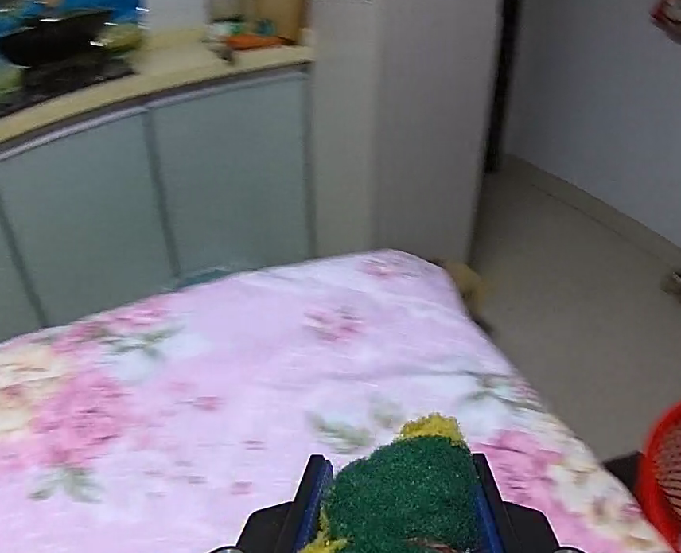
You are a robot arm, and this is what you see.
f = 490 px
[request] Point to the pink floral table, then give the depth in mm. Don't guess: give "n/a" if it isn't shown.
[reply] (114,396), 322 mm
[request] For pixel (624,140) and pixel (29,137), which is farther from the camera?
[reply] pixel (624,140)
